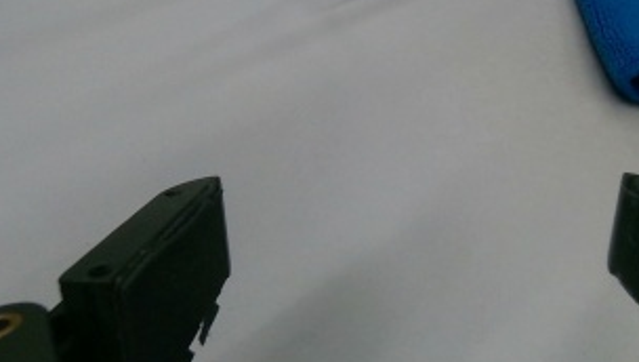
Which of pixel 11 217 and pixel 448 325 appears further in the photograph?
pixel 11 217

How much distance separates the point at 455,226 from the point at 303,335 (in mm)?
64

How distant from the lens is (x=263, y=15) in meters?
0.23

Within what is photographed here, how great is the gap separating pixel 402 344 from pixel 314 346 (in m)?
0.03

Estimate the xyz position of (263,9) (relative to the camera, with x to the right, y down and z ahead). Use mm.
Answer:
(-27, -85, 230)

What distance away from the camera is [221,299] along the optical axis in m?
0.15

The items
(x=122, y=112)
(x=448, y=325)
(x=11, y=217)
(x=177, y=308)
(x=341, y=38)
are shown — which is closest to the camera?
(x=177, y=308)

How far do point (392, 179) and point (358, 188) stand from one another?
1.3 cm

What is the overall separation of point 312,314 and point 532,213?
0.09 meters

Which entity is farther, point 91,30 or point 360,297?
point 91,30

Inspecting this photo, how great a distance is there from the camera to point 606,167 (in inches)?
6.89

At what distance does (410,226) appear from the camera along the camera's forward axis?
0.16 meters

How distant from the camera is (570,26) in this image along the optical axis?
22.8 cm

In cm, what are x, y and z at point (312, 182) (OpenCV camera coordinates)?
(-0.2, 0.0, 17.1)

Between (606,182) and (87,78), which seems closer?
(606,182)

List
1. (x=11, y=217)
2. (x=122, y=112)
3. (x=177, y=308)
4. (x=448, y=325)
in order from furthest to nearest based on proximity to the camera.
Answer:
1. (x=122, y=112)
2. (x=11, y=217)
3. (x=448, y=325)
4. (x=177, y=308)

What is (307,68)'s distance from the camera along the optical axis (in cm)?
20.5

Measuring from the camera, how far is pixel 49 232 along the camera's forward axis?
15.9 centimetres

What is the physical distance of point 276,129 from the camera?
185mm

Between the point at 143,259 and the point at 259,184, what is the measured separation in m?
0.10

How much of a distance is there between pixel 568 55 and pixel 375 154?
121mm

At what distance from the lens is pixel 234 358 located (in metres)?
0.14

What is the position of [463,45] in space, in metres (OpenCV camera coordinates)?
(0.071, -0.067, 0.217)
